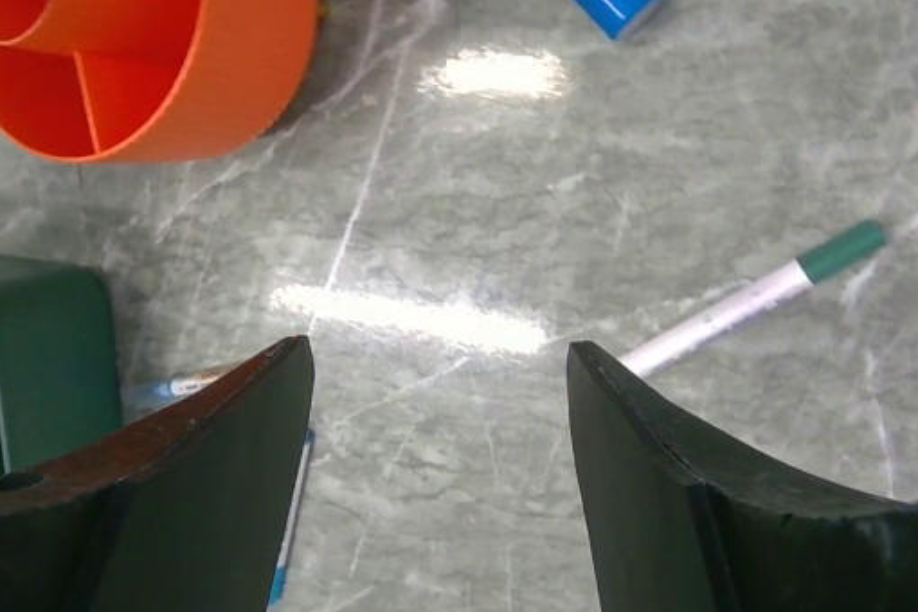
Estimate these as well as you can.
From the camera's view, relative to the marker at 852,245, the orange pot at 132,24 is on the left.
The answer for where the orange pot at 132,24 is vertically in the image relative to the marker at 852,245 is up.
